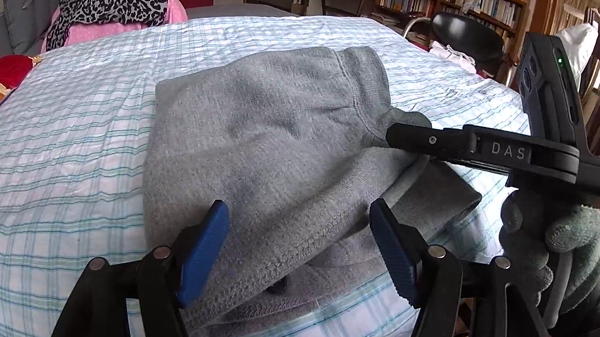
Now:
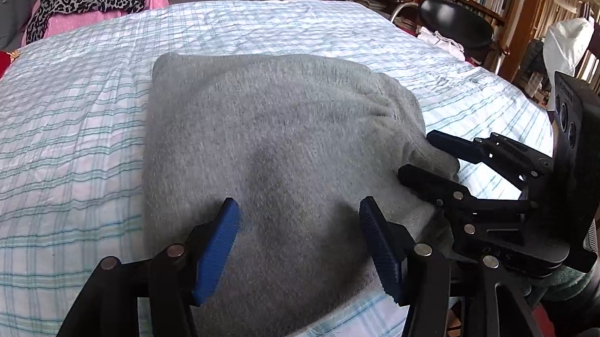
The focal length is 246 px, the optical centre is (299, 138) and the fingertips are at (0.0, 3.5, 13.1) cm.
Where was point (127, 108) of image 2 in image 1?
[152, 114]
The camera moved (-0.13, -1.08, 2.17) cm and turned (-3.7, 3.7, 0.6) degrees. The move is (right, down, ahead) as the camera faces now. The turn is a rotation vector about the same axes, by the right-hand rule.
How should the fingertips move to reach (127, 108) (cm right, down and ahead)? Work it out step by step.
Match in image 1: (152, 114)
Lens distortion: too large to triangulate
Depth ≈ 24.8 cm
Right of the camera ≈ -21.2 cm
Down from the camera ≈ -3.7 cm
From the fingertips = (right, down, depth) - fingertips = (-21.2, -3.7, 24.8) - (0.0, 3.5, 13.1) = (-21.2, -7.2, 11.7) cm
Between the fingers? no
